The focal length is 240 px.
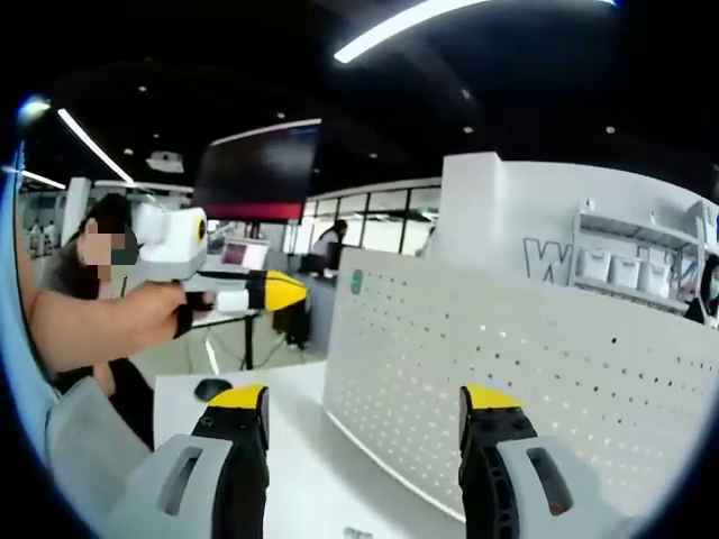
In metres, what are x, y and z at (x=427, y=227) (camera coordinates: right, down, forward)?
(1.047, -0.836, 3.745)

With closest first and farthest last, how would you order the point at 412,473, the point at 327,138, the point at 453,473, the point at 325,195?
the point at 453,473 < the point at 412,473 < the point at 327,138 < the point at 325,195

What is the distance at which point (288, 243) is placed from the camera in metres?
5.114

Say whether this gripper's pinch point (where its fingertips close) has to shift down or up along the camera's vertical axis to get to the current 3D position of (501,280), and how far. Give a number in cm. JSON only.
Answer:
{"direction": "up", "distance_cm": 5.3}

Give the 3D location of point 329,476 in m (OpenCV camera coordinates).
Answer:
(-0.057, 0.334, 0.294)

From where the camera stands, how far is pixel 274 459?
0.305 m

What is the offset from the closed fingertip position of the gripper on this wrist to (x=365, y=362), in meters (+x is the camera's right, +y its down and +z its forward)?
(-0.008, 0.087, 0.261)

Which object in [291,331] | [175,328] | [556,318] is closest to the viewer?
[556,318]

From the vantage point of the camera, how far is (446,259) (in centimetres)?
267.6

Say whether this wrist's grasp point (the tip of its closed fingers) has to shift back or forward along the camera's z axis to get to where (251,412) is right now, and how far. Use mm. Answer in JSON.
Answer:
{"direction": "back", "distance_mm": 50}

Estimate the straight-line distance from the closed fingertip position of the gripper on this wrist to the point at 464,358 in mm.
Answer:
173

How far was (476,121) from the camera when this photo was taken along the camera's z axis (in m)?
1.843

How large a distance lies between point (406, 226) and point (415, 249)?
476 millimetres

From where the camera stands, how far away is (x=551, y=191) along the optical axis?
1.877 metres

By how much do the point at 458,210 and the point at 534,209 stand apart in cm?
91.9

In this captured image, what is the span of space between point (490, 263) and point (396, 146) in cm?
194.4

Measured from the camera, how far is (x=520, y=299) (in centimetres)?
20.9

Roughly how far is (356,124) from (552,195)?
245.7 centimetres

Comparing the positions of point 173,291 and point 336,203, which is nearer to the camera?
point 173,291

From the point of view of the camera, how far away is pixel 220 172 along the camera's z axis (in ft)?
2.351

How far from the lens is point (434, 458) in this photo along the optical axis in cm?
26.3

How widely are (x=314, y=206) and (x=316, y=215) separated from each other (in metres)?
0.261

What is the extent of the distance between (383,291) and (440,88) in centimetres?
222.6

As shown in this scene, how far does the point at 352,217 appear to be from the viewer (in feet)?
16.559

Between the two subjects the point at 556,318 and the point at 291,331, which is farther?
the point at 291,331

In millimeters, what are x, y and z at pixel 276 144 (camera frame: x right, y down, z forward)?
(-282, -437, 650)

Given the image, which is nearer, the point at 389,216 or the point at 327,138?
the point at 327,138
